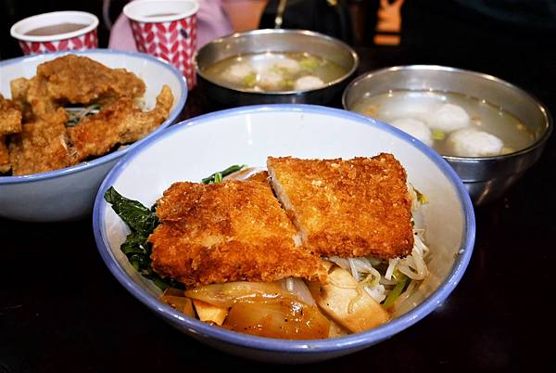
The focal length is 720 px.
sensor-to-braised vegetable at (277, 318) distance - 332 mm.
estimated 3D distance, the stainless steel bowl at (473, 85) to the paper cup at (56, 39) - 310 mm.
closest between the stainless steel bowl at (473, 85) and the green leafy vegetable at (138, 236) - The green leafy vegetable.
